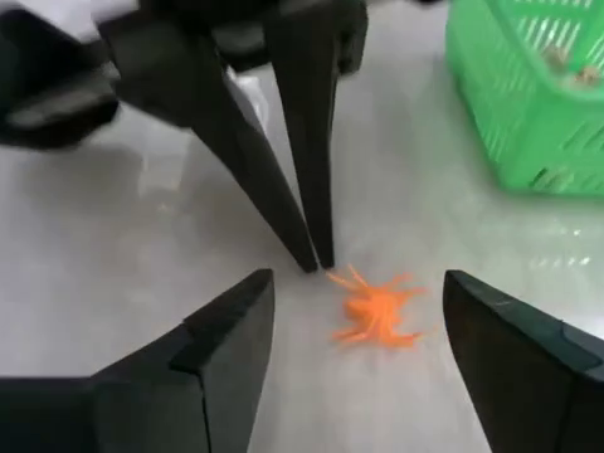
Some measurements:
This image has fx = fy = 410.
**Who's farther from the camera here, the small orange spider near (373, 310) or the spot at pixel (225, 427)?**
Probably the small orange spider near (373, 310).

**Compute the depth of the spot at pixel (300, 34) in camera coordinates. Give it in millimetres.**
It's 113 millimetres away.

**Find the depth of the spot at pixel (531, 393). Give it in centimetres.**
Around 6.8 centimetres.

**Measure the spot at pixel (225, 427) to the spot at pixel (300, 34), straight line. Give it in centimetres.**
approx 9.7 centimetres

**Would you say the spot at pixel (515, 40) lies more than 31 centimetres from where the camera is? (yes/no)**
no

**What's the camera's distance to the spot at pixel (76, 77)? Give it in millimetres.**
It's 138 millimetres away.

